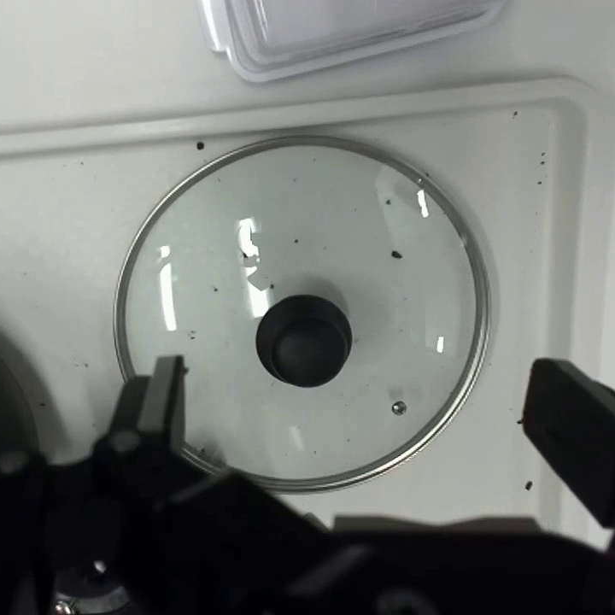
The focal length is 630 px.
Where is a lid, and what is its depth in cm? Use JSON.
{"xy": [304, 280], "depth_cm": 41.3}
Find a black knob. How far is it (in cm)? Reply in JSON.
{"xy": [304, 331], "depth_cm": 37.0}
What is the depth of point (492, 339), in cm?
42.4
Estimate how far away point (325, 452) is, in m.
0.450
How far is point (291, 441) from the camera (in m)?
0.448
